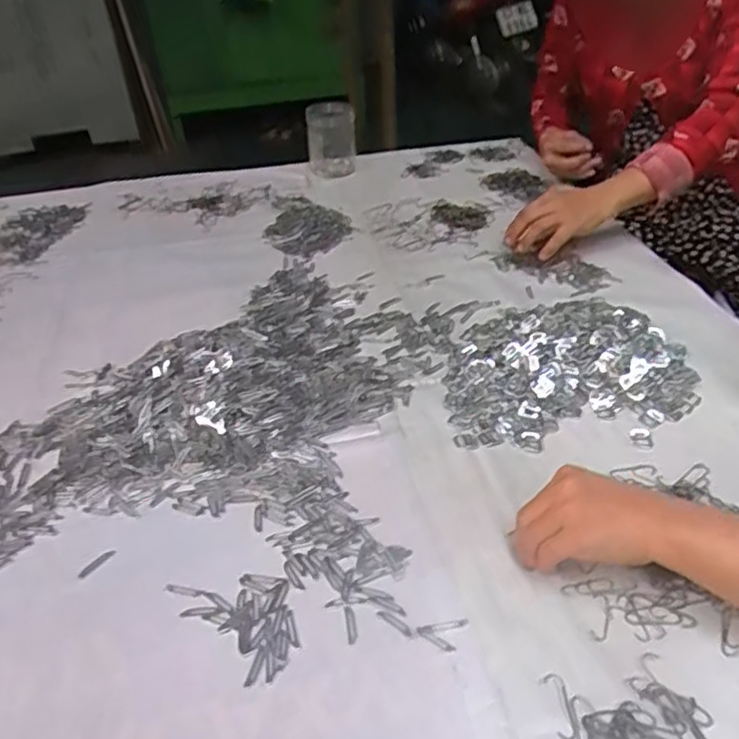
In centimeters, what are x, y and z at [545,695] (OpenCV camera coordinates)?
(12.4, 23.0, 46.9)

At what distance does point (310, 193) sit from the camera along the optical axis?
1276 mm

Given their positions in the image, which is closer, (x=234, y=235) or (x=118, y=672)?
(x=118, y=672)

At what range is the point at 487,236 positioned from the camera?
1.04 meters

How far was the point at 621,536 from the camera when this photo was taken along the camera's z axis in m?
0.48

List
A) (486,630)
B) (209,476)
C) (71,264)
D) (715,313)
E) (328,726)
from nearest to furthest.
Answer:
(328,726) → (486,630) → (209,476) → (715,313) → (71,264)

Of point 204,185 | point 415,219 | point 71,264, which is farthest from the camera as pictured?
point 204,185

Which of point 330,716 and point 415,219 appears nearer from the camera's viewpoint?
point 330,716

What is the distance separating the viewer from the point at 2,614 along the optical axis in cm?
53.6

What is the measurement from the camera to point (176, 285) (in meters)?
0.93

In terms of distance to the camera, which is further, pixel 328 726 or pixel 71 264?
pixel 71 264

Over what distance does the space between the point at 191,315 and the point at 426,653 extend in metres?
0.59

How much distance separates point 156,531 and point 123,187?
2.661 ft

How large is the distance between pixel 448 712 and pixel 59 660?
0.29m

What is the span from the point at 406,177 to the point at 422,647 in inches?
37.42

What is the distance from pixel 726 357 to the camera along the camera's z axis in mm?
772

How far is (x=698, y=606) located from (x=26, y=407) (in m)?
0.69

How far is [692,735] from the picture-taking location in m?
0.44

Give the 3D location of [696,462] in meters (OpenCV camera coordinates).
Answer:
(0.315, 0.090, 0.642)

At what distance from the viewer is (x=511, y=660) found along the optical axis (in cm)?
49.2

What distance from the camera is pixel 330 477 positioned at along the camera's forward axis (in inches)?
25.24

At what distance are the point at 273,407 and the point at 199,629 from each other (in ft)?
0.81

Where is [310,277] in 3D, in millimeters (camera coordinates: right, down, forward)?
(-85, -132, 954)
